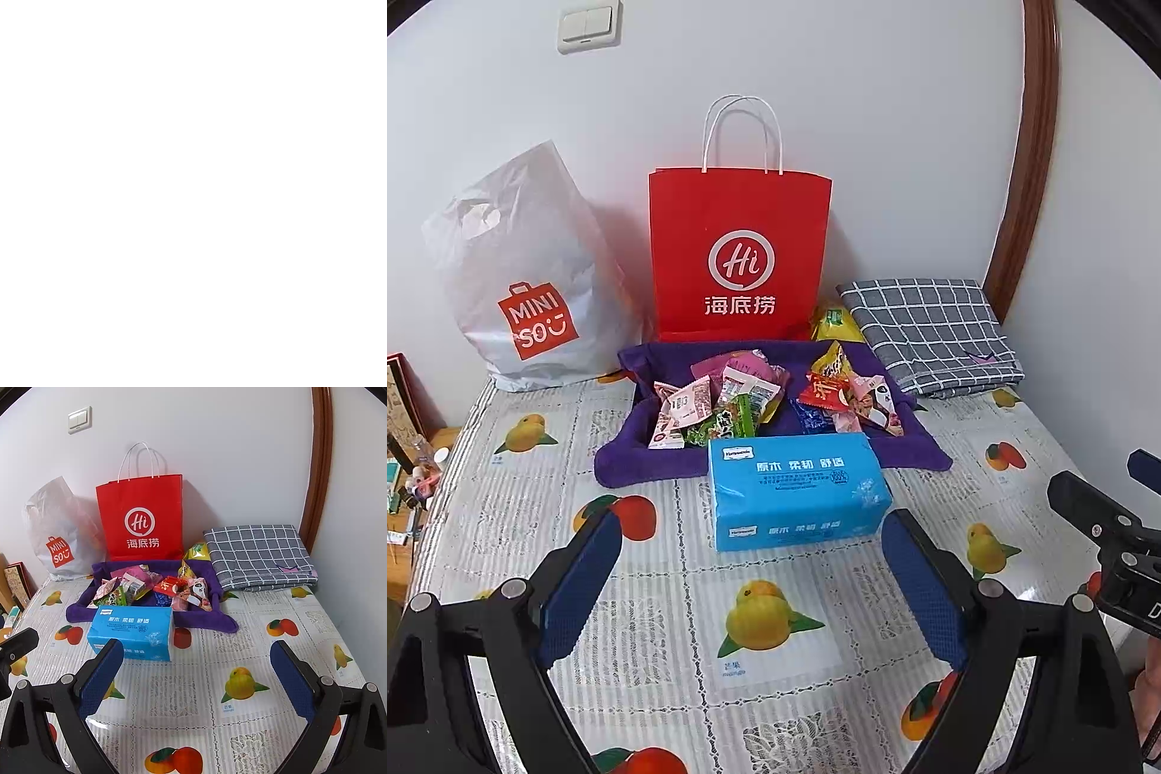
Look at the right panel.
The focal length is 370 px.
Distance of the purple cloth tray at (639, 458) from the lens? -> 33.2 cm.
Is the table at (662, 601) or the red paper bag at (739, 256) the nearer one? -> The table.
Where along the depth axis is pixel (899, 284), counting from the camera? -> 61.4 cm.
